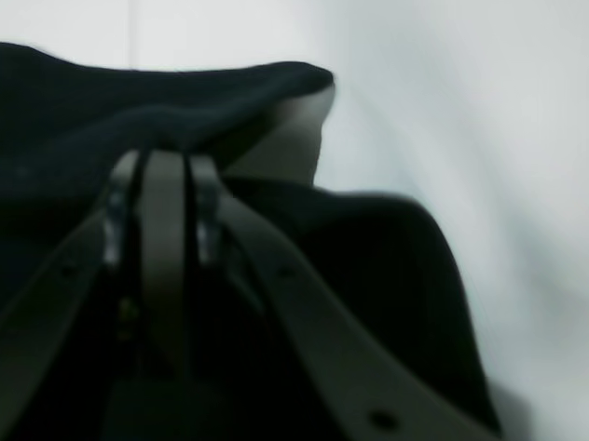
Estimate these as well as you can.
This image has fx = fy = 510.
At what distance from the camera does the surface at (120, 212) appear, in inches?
Approximately 3.7in
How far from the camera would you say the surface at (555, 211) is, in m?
Approximately 0.185m
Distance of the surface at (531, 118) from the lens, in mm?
Approximately 190mm
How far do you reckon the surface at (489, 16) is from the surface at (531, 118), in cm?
Approximately 3.9cm
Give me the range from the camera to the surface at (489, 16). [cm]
Approximately 19.7cm
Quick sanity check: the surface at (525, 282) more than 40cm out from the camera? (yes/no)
No
